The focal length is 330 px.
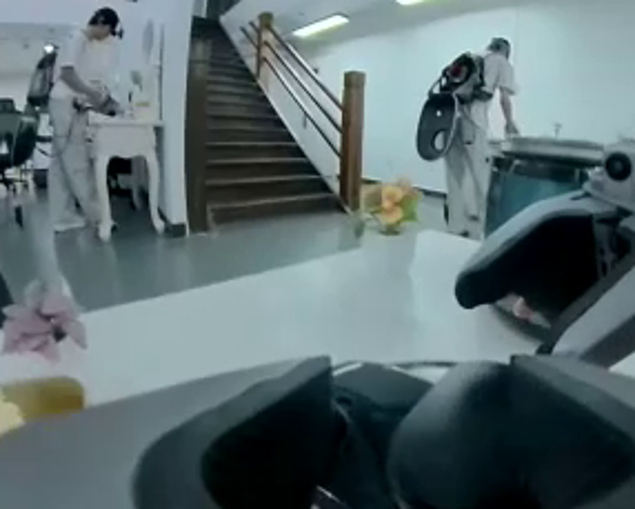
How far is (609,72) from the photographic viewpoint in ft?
5.840

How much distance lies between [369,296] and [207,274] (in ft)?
4.896

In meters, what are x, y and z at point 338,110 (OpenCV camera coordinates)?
(0.158, -1.391, 3.074)

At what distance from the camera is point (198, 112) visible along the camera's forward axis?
2.120m

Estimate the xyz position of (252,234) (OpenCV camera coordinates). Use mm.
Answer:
(-457, -133, 2400)

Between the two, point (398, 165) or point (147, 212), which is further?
point (398, 165)

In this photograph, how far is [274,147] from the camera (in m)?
3.322

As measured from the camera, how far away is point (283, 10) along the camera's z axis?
12.410 ft

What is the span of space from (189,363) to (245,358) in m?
0.055

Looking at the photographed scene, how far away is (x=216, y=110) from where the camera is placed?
3.434 metres

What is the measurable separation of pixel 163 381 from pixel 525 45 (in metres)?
3.518

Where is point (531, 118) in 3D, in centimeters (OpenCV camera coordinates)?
(193.4, -123.5, 247.3)

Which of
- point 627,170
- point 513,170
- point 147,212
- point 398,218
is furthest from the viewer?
point 147,212

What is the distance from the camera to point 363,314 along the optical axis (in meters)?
0.418

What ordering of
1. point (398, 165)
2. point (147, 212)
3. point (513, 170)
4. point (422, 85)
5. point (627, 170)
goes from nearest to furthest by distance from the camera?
point (627, 170), point (513, 170), point (147, 212), point (422, 85), point (398, 165)

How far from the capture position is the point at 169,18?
1.907 m

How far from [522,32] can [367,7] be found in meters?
2.321

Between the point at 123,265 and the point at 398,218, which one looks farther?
the point at 123,265

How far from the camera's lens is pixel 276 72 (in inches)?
147.77

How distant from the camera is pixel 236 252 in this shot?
209.8cm

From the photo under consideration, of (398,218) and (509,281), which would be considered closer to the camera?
(509,281)

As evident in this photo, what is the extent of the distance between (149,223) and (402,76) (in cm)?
313.0

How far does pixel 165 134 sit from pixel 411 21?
3.078m
